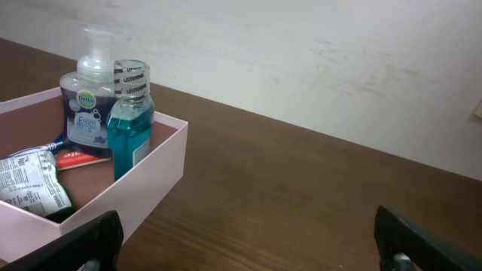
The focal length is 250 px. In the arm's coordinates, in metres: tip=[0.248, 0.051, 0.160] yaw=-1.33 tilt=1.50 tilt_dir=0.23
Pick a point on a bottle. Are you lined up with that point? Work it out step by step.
Bottle: pixel (131, 116)
Spot straight below the gripper: below the image
Gap right in the image ~ -0.098 m
Gap up in the image ~ 0.143 m
Image right, in the arm's axes = (cos(yaw), sin(yaw)) = (cos(-1.33), sin(-1.33)) = (0.238, -0.971)
Image up, in the arm's axes = (-sin(yaw), cos(yaw)) = (0.971, 0.238)
Move = gap right * image right + gap up * image up = -0.098 * (0.238, -0.971) + 0.143 * (0.971, 0.238) = (0.116, 0.129) m
Goal = tip + move = (0.248, 0.051) + (0.116, 0.129) = (0.364, 0.180) m
Length of the move = sqrt(0.116**2 + 0.129**2) = 0.173 m
Lined up (within 0.02 m)? 0.173 >= 0.02, so no
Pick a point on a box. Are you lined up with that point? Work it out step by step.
Box: pixel (131, 196)
Spot straight below the gripper: below the image
Gap right in the image ~ -0.086 m
Gap up in the image ~ 0.114 m
Image right, in the arm's axes = (cos(yaw), sin(yaw)) = (cos(-1.33), sin(-1.33)) = (0.238, -0.971)
Image up, in the arm's axes = (-sin(yaw), cos(yaw)) = (0.971, 0.238)
Move = gap right * image right + gap up * image up = -0.086 * (0.238, -0.971) + 0.114 * (0.971, 0.238) = (0.090, 0.111) m
Goal = tip + move = (0.248, 0.051) + (0.090, 0.111) = (0.338, 0.162) m
Length of the move = sqrt(0.090**2 + 0.111**2) = 0.143 m
Lined up (within 0.02 m)? 0.143 >= 0.02, so no
